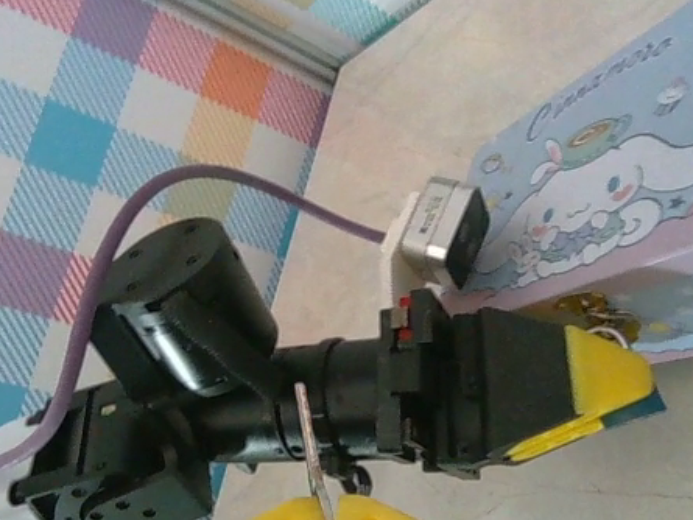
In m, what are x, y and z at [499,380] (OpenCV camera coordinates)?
(0.060, 0.048, 0.242)

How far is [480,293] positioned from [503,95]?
0.268 m

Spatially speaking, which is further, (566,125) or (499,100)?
(499,100)

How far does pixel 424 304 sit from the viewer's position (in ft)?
0.810

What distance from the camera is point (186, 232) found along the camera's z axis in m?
0.262

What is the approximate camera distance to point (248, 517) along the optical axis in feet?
2.144

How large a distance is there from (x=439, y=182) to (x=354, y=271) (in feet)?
1.140

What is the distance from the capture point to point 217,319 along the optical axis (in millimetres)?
239

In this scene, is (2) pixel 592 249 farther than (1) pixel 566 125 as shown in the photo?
No

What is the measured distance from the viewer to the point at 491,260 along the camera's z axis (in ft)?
0.985

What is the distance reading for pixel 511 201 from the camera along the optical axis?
312 mm

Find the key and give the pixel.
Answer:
[315, 466]

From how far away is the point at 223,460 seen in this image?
293 mm

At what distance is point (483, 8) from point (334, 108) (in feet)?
0.980

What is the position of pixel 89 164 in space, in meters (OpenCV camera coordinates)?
(-0.328, -0.122, 0.775)

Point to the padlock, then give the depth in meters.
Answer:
(586, 305), 0.257 meters

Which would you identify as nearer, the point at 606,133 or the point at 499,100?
the point at 606,133

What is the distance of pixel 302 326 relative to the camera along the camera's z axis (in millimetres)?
697

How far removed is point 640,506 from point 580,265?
0.133 m
